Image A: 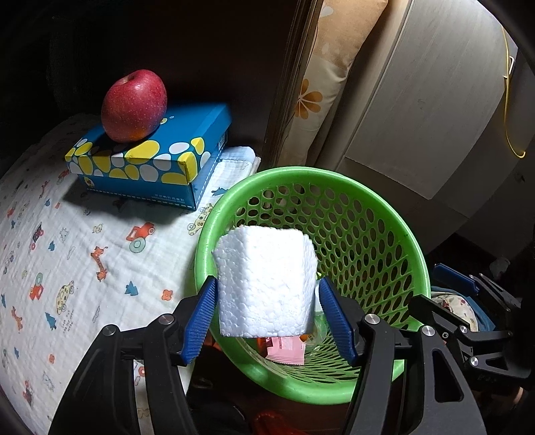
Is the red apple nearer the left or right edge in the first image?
left
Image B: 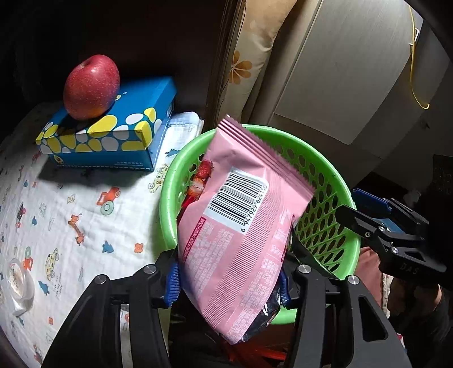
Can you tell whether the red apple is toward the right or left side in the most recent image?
left
